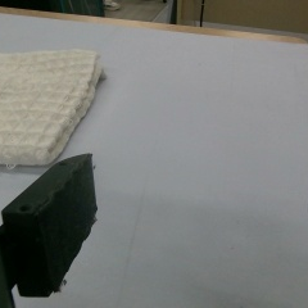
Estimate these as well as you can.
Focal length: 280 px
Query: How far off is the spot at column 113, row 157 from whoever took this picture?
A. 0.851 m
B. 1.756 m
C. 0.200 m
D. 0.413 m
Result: C.
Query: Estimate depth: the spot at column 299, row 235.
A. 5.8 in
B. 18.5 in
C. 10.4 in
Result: A.
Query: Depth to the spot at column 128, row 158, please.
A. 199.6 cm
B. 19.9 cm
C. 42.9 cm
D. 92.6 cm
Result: B.
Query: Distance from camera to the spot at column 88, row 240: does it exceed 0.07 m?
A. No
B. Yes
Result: B.
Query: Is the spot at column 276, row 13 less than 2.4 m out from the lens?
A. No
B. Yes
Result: B.
